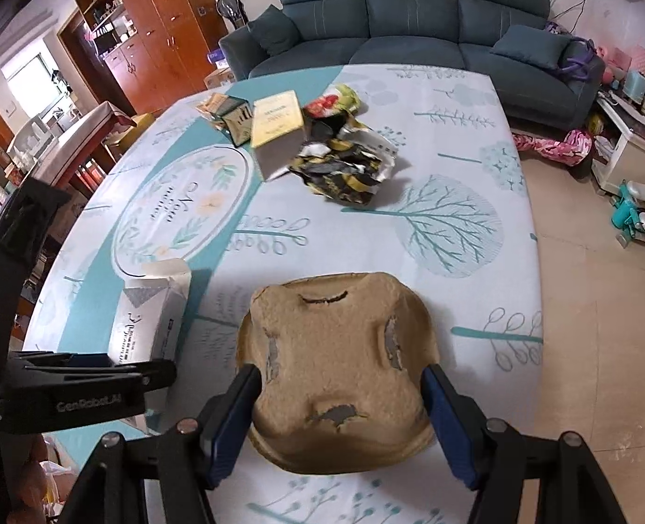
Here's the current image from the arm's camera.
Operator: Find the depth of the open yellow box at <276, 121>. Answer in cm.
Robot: 24.8 centimetres
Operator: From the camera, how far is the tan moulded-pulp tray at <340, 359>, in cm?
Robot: 9.4 centimetres
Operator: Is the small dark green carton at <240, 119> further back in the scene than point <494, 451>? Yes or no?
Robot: yes
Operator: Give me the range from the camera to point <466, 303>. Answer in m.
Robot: 0.162 metres
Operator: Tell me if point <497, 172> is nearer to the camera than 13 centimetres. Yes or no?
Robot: no
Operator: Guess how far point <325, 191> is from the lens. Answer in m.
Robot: 0.208 metres
